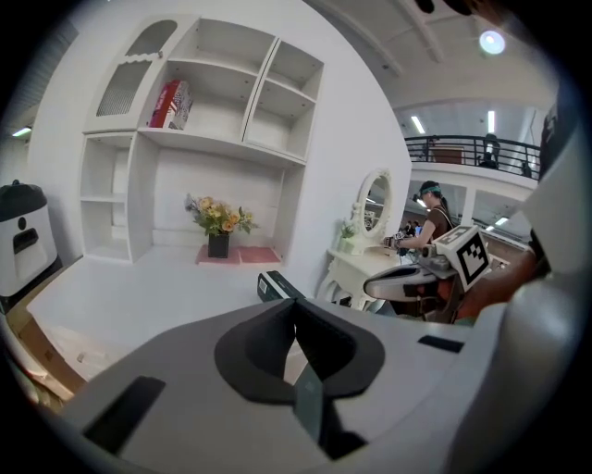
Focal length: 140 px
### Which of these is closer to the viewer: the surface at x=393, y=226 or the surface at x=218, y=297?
the surface at x=218, y=297

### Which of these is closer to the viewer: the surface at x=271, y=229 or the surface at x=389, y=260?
the surface at x=271, y=229

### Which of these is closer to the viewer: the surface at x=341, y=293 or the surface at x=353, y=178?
the surface at x=353, y=178

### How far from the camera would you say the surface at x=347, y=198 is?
about 1.117 m

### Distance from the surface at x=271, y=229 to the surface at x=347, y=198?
about 0.692 m

